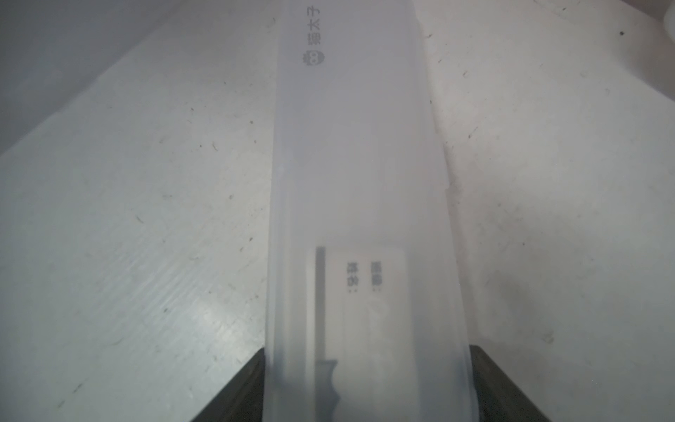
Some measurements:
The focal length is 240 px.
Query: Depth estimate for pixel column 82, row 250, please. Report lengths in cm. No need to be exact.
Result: 12 centimeters.
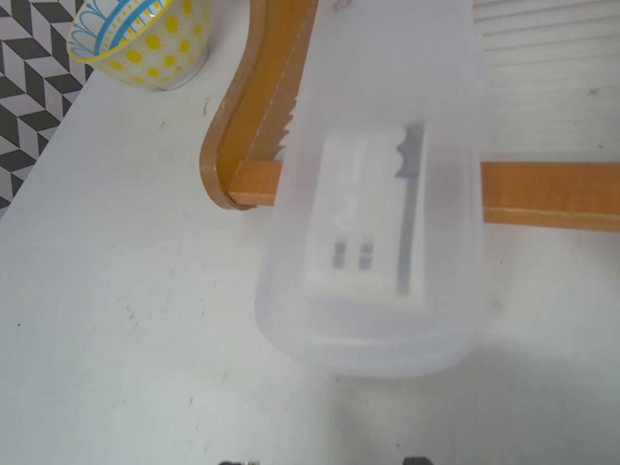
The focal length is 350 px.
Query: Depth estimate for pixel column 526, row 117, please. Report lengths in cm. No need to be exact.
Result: 15 centimeters.
